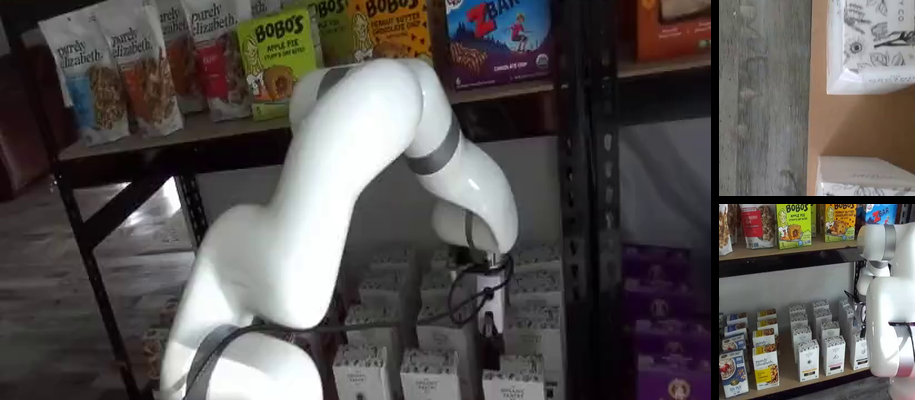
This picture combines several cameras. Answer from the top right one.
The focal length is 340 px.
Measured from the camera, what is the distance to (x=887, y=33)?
0.633 feet

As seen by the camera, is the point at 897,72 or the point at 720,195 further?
the point at 720,195

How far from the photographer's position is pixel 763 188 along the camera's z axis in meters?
0.436

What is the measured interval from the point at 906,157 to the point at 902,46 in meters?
0.208

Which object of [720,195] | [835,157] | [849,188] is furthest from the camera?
[720,195]

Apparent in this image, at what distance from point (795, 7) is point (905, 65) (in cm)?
29.3

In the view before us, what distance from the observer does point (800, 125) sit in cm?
44.5

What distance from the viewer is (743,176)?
1.431ft

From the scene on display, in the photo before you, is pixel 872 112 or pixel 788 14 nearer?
pixel 872 112

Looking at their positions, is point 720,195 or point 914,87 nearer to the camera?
point 914,87

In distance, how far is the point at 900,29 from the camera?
0.632 ft

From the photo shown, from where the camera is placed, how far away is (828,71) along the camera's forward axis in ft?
1.129

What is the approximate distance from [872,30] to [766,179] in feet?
0.979

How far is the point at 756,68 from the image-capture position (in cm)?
44.6

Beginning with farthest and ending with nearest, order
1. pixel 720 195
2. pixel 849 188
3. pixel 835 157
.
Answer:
pixel 720 195, pixel 835 157, pixel 849 188

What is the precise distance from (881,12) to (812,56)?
0.192 meters

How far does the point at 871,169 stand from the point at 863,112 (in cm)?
13.2

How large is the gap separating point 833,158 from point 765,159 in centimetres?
13.0

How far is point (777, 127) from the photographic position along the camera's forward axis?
1.453ft

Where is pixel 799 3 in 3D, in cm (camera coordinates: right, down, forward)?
(-2.3, -12.5, 45.5)

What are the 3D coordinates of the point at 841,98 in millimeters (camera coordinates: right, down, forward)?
(27, 0, 377)

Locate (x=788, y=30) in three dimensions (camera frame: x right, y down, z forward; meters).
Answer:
(-0.038, -0.089, 0.452)

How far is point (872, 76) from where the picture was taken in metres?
0.204
